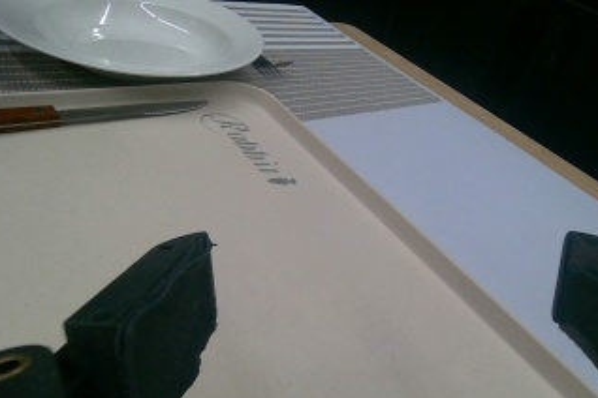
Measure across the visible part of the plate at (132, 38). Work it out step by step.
Real size ≈ 18.8 cm
Edge pixels: (14, 39), (262, 39)
Apparent size = 262 - 14 = 248 px
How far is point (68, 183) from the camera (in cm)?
22.9
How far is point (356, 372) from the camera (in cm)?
18.9
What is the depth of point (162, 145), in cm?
27.6
